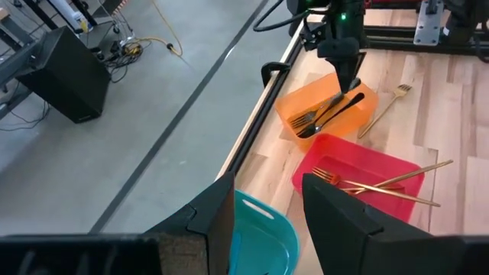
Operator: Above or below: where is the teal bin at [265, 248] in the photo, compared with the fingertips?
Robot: below
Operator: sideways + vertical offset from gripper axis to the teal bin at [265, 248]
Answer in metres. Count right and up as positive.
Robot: (0.023, -0.281)
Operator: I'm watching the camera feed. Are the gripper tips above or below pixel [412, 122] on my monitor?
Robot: below
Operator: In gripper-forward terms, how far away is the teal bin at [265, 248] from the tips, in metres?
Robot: 0.256
